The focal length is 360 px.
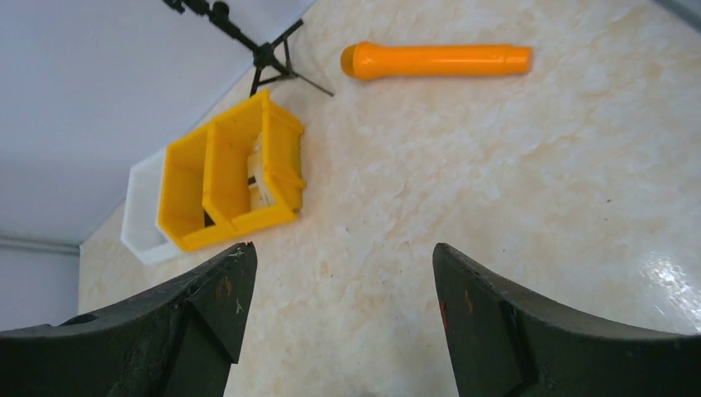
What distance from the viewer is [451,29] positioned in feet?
1.442

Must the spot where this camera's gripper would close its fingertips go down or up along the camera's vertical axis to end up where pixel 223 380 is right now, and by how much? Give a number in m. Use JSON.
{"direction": "down", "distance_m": 0.038}

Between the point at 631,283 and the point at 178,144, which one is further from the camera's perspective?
the point at 178,144

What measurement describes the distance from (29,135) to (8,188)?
0.163m

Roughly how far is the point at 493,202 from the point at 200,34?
0.554 m

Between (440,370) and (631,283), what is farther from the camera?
(440,370)

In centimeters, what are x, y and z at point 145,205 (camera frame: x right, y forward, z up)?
(-38.0, 65.7, -0.8)

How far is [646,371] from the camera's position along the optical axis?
0.156 feet

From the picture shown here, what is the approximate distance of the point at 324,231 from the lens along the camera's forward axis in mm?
470

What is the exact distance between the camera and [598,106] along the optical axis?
32.7 centimetres

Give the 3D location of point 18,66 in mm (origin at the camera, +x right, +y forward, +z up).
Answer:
(-520, 554, 210)

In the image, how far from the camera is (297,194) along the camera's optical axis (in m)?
0.491

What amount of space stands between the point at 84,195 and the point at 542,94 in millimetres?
923

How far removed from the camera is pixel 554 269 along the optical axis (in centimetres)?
31.4

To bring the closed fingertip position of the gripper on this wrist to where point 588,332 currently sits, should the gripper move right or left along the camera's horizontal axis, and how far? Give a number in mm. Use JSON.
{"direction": "right", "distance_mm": 45}

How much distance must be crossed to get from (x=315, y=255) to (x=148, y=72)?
0.465m

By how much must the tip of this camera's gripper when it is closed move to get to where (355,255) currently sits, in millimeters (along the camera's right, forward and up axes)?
(10, 284, -46)

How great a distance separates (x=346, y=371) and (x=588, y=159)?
0.328 m

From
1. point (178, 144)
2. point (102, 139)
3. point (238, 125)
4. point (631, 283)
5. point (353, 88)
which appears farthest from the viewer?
point (102, 139)

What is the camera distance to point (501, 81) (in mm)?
386

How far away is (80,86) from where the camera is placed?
610 mm

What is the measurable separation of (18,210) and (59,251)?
0.536 feet

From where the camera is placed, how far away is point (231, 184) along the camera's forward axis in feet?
1.746

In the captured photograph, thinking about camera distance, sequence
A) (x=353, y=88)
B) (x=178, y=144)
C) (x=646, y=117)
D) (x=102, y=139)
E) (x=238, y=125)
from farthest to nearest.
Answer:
(x=102, y=139) > (x=178, y=144) > (x=238, y=125) > (x=353, y=88) > (x=646, y=117)

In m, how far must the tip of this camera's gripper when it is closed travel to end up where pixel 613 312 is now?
0.263

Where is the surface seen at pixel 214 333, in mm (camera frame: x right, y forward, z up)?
(-41, 107, -40)

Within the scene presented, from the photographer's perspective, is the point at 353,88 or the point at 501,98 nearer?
the point at 501,98
